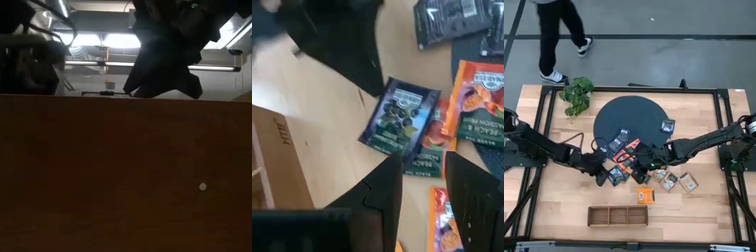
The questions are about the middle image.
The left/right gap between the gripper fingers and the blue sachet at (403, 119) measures 13 mm left.
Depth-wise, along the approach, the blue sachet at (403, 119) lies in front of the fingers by 114 mm.
